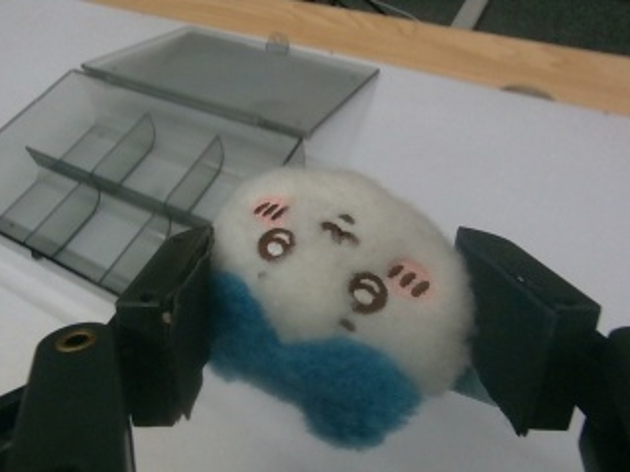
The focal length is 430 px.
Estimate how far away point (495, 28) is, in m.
1.418
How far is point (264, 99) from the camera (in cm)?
32.8
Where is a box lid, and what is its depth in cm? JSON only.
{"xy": [274, 87], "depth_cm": 33.5}
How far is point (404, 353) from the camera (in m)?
0.071
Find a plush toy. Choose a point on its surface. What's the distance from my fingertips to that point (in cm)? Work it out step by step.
Where the fingertips would meet: at (324, 260), depth ≈ 11.2 cm
Plush toy: at (341, 299), depth ≈ 7.1 cm
Forward = object depth − fingertip depth = 7.1 − 11.2 = -4.1 cm
Right of the fingertips ≈ 0.0 cm
Down from the fingertips ≈ 0.4 cm
Total distance = √(forward² + right² + down²) = √((-4.1)² + 0.0² + 0.4²) = 4.1 cm
